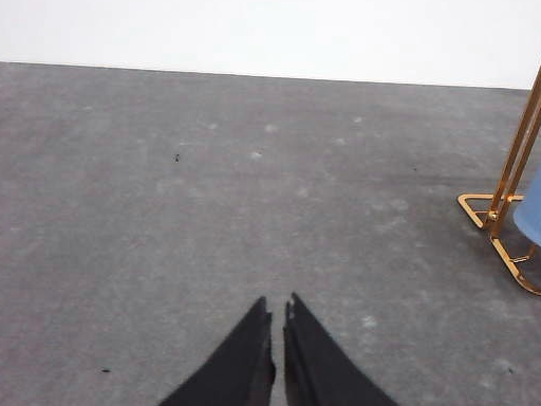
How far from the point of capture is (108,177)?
0.425 m

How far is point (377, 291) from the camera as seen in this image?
31.9 cm

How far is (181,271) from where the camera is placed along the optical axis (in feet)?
1.059

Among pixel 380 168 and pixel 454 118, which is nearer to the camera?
pixel 380 168

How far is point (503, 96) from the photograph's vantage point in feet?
2.279

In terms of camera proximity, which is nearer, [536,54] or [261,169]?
[261,169]

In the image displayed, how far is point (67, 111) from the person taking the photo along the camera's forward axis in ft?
1.793

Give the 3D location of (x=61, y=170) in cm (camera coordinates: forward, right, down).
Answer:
(42.9, -18.5, -2.9)

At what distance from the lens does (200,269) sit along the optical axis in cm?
32.6

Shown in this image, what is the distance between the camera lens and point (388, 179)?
1.496 ft

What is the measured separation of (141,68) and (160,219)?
1.306 ft

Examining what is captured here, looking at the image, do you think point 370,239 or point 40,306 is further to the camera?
point 370,239

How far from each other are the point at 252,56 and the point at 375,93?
0.185 meters

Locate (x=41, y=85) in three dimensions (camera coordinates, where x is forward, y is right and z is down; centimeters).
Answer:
(61.6, -29.1, -15.0)

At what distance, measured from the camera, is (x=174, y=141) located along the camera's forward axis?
49.6 centimetres

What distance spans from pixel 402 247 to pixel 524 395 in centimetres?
13.2

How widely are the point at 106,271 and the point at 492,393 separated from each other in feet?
0.792
